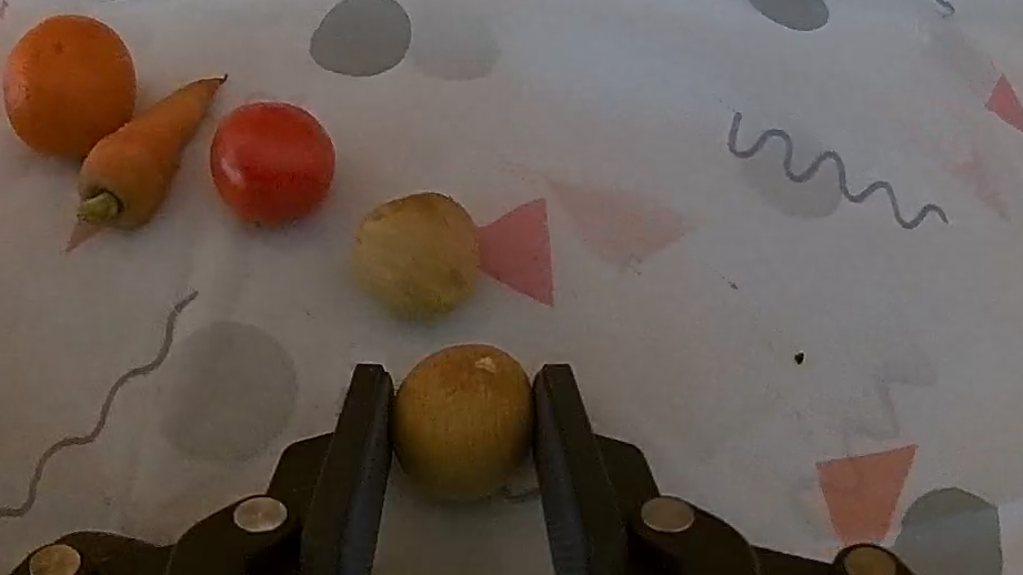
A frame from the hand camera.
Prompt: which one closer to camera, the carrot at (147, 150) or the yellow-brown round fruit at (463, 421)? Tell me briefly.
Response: The yellow-brown round fruit is in front.

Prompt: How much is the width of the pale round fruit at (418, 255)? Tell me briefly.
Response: 1.0 in

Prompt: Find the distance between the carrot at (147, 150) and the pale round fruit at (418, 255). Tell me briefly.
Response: Around 3.0 in, point to point.

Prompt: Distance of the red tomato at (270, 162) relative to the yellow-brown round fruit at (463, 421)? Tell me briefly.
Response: approx 2.8 in

